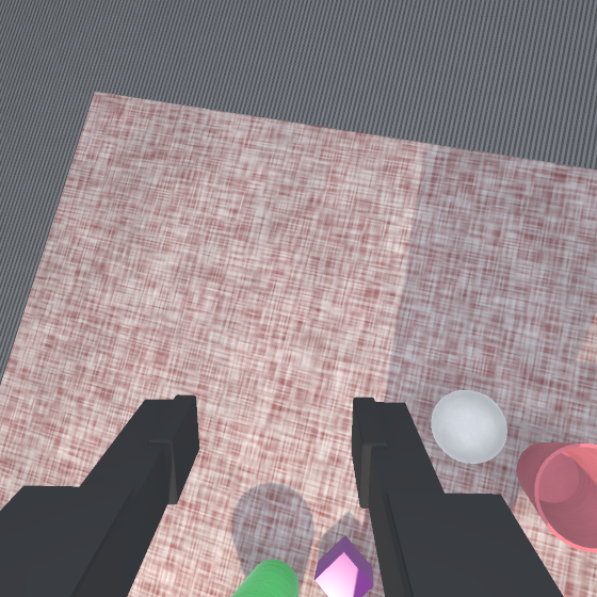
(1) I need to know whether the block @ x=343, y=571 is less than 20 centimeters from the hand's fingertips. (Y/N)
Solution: N
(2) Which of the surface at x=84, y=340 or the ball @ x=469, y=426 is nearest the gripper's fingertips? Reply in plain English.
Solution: Go with the ball @ x=469, y=426.
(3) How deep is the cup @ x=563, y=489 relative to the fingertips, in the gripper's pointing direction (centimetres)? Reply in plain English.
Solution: It's 23.8 centimeters.
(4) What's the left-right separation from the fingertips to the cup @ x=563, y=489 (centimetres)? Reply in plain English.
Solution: Around 25.7 centimeters right.
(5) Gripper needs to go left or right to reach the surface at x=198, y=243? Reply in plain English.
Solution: Hmm, left.
